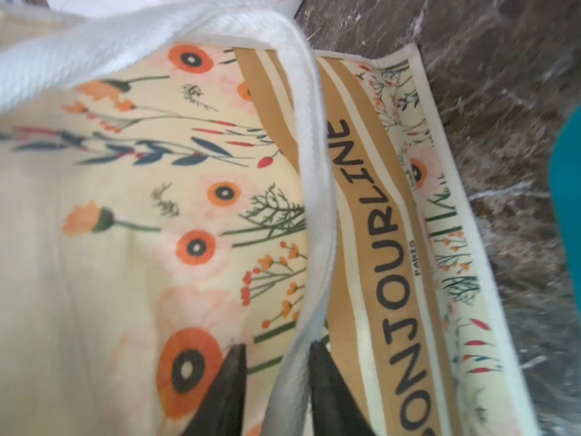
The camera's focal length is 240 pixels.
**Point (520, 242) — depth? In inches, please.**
7.5 in

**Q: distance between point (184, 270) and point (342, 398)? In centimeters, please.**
7.0 cm

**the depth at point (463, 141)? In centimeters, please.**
21.8 cm

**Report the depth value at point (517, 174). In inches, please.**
7.4 in

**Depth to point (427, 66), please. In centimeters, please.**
23.9 cm

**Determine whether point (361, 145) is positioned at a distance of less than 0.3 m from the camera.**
yes

